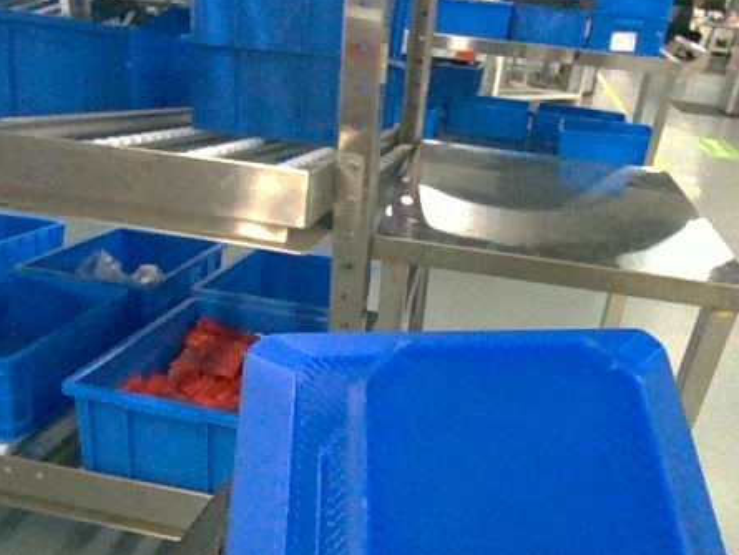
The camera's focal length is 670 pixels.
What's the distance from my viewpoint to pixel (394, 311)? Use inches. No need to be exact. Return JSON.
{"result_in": 40}
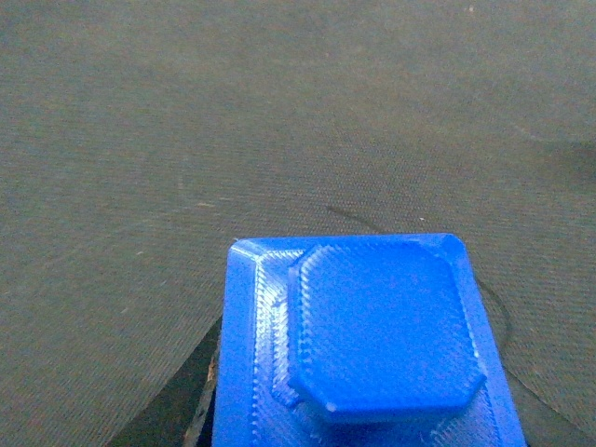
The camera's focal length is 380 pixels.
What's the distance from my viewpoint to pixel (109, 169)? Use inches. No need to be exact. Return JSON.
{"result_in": 8}
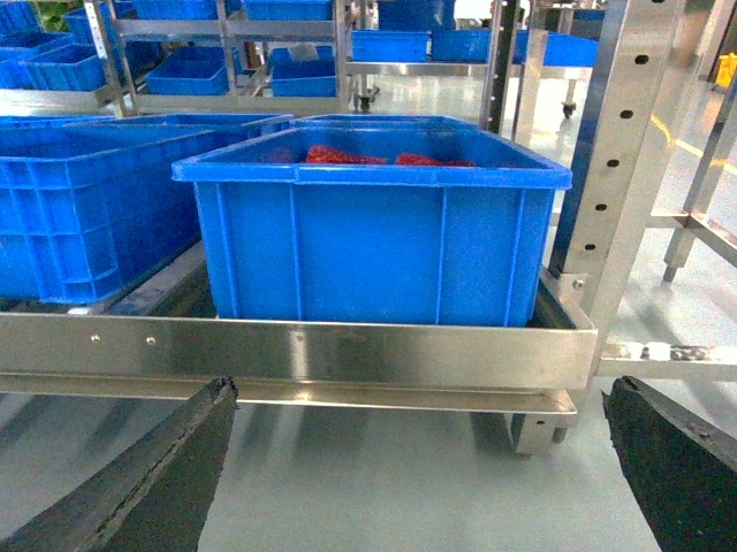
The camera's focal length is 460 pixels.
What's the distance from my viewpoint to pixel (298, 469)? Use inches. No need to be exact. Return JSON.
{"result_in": 29}
